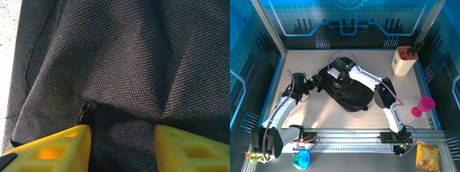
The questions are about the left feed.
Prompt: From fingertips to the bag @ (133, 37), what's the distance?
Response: approx 5.0 centimeters

